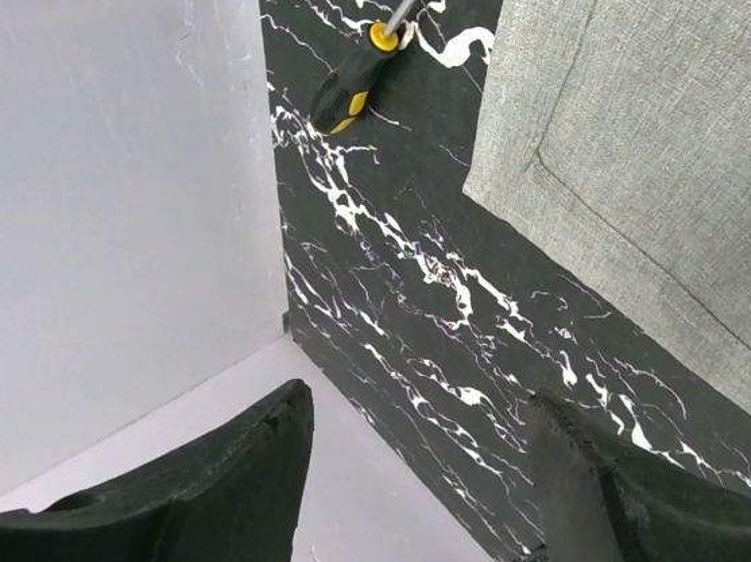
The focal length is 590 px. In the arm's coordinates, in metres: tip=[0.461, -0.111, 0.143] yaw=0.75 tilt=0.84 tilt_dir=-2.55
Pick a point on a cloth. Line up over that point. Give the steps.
Cloth: pixel (740, 154)
Spot straight below the gripper: (678, 207)
Gap right in the picture ≈ 0.014 m
Gap up in the picture ≈ 0.025 m
Picture right, in the arm's axes = (cos(yaw), sin(yaw)) = (cos(0.75), sin(0.75)) = (0.732, 0.682)
Picture up, in the arm's axes = (-sin(yaw), cos(yaw)) = (-0.682, 0.732)
Move = gap right × picture right + gap up × picture up = 0.014 × (0.732, 0.682) + 0.025 × (-0.682, 0.732) = (-0.007, 0.028) m
New position = tip + move = (0.461, -0.111) + (-0.007, 0.028) = (0.454, -0.083) m
Length of the move = √((-0.007)² + 0.028²) = 0.029 m
Already lined up (within 0.02 m)? 0.029 ≥ 0.02, so no
